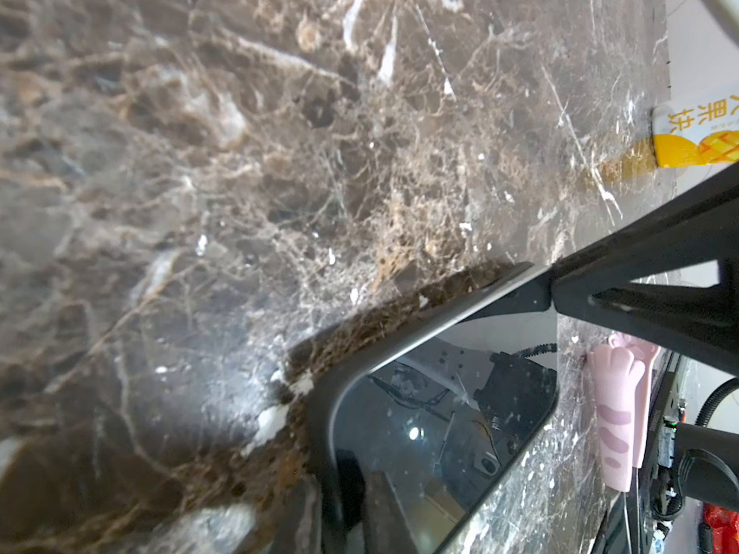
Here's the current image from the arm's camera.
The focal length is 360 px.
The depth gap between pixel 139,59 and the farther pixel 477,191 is 9 centimeters.
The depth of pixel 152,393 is 7 centimeters.
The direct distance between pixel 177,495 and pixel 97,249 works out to 5 centimeters.
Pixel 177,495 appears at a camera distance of 7 centimeters.
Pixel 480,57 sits 16 centimeters from the camera.
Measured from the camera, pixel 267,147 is 9 centimeters away.
